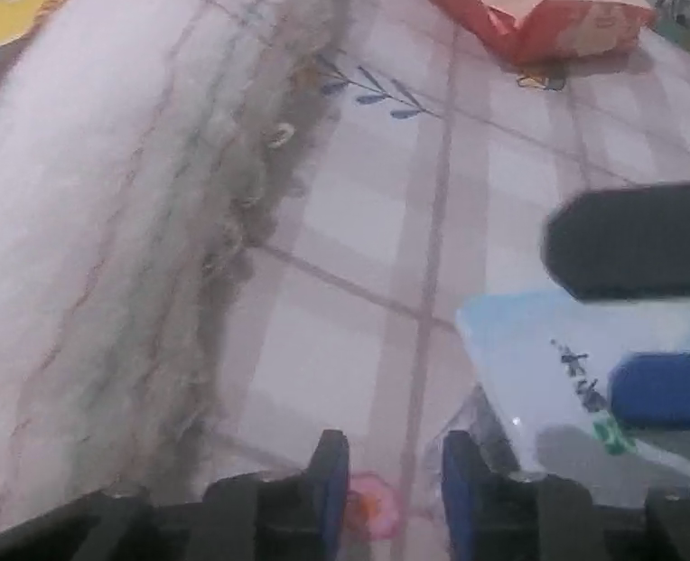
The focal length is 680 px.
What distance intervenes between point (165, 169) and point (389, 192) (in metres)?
0.12

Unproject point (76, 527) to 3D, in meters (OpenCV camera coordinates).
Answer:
(-0.038, 0.034, 0.085)

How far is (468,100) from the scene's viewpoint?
13.63 inches

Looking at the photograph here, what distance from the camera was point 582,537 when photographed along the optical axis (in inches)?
3.15

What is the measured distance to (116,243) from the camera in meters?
0.15

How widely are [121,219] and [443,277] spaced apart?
0.13 meters

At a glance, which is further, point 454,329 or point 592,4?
point 592,4

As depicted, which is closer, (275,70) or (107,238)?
(107,238)

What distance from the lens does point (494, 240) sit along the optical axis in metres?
0.28

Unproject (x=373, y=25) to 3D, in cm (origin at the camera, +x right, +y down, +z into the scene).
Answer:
(1.4, -14.4, 36.2)

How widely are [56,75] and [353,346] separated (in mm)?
122

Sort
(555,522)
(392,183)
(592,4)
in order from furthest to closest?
(592,4)
(392,183)
(555,522)

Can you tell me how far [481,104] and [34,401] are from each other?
0.959ft

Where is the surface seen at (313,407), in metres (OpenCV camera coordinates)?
(-0.009, 0.037, 0.194)

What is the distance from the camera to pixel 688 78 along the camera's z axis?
50.7 cm

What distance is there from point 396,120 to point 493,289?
0.10 m

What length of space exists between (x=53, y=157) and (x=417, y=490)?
134 millimetres

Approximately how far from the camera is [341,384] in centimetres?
20.3

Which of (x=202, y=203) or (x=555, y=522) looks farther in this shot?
(x=202, y=203)

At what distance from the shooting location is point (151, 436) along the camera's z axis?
146mm

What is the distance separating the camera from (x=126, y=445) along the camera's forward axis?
0.443 feet

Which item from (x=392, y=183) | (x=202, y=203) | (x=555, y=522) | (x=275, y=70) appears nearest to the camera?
(x=555, y=522)

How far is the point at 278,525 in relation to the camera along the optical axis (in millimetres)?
95
